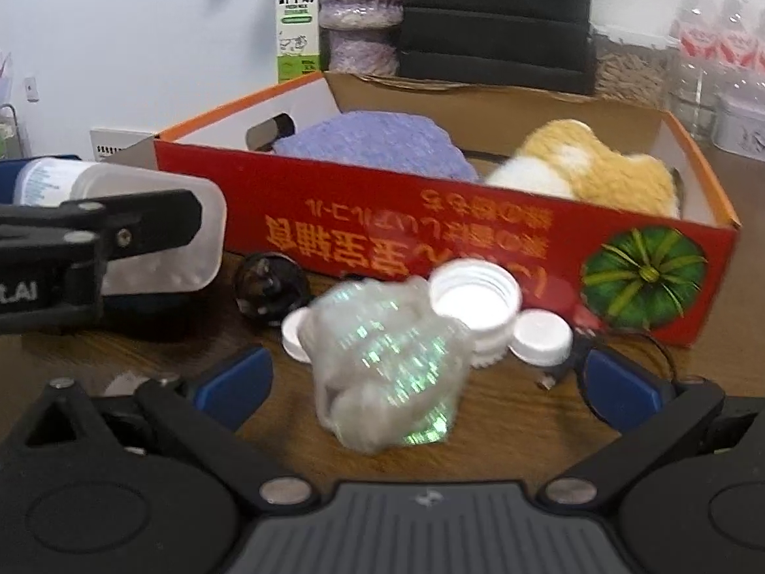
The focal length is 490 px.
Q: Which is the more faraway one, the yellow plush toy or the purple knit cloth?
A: It's the purple knit cloth.
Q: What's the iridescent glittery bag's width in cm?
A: Around 5.7 centimeters, I'd say.
